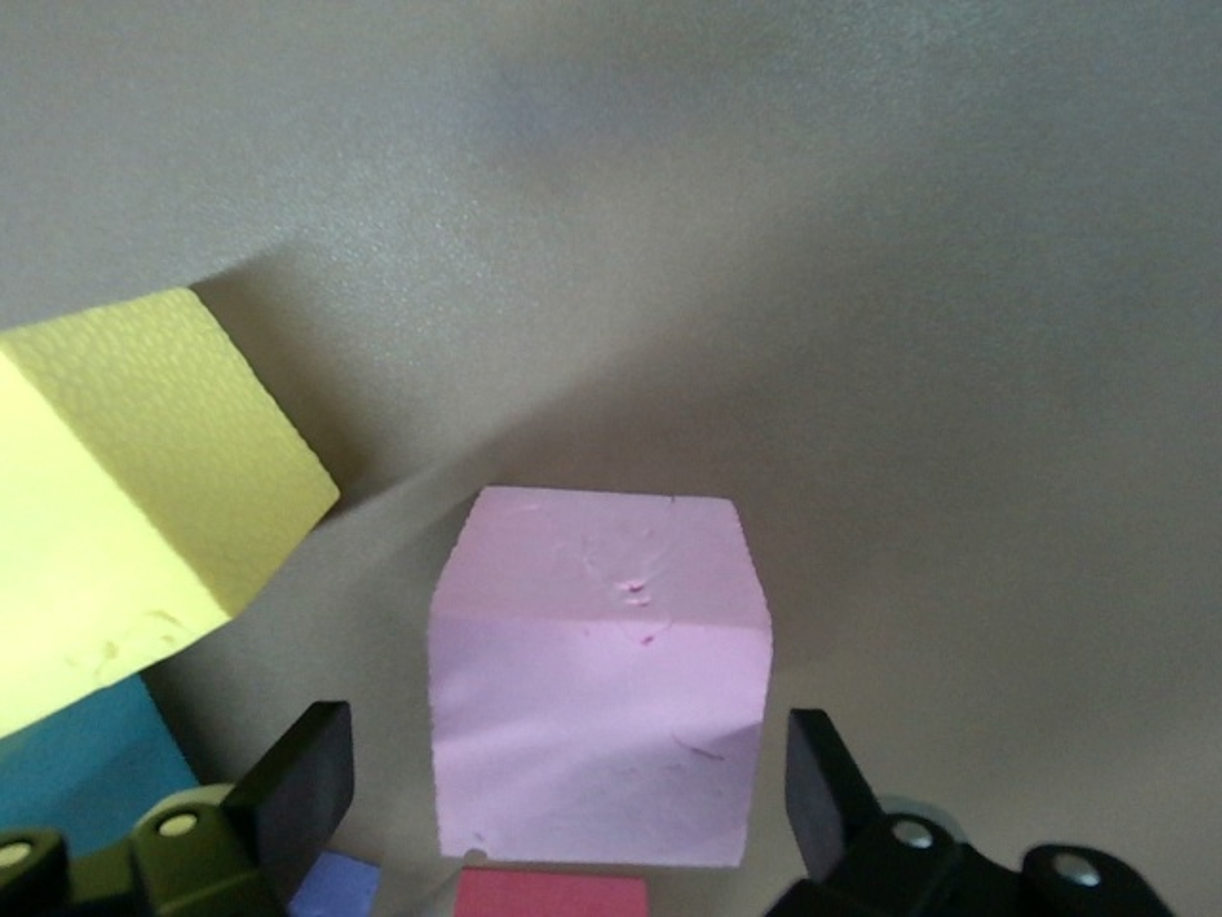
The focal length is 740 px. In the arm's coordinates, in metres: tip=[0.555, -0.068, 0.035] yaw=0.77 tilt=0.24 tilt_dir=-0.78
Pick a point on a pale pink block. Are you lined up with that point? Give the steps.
Pale pink block: at (596, 681)
Going straight down, the gripper lands at: (570, 746)
Error right in the picture ≈ 0.007 m
Error up in the picture ≈ 0.030 m
Picture right, in the arm's axes = (cos(yaw), sin(yaw)) = (cos(0.77), sin(0.77)) = (0.718, 0.696)
Picture up, in the arm's axes = (-sin(yaw), cos(yaw)) = (-0.696, 0.718)
Move = error right × picture right + error up × picture up = 0.007 × (0.718, 0.696) + 0.030 × (-0.696, 0.718) = (-0.016, 0.026) m
Goal = tip + move = (0.555, -0.068) + (-0.016, 0.026) = (0.539, -0.042) m
Length of the move = √((-0.016)² + 0.026²) = 0.031 m
Lined up (within 0.02 m)? 0.031 ≥ 0.02, so no
